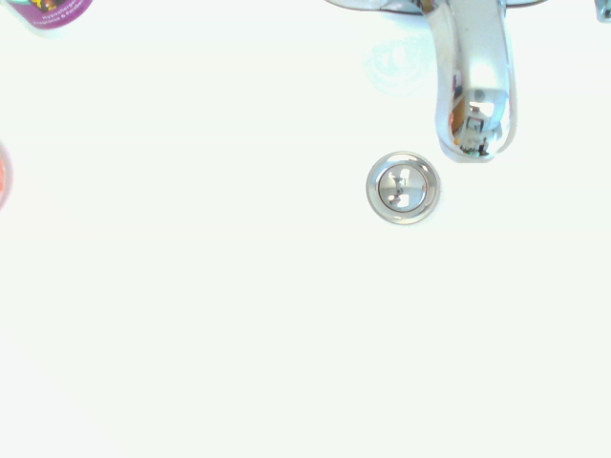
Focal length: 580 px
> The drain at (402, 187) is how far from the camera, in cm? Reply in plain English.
The distance between the lens and the drain at (402, 187) is 45.7 cm.
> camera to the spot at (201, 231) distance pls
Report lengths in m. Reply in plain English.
Seen from the camera, the spot at (201, 231) lies at a depth of 0.470 m.
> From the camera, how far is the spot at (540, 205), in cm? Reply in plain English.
Seen from the camera, the spot at (540, 205) lies at a depth of 45.6 cm.
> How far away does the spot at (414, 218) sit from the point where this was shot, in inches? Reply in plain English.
Looking through the camera, the spot at (414, 218) is about 18.0 in away.
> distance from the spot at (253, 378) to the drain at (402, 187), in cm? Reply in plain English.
The 3D distance between the spot at (253, 378) and the drain at (402, 187) comes to 19.2 cm.
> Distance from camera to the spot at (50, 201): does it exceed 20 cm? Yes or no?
Yes.
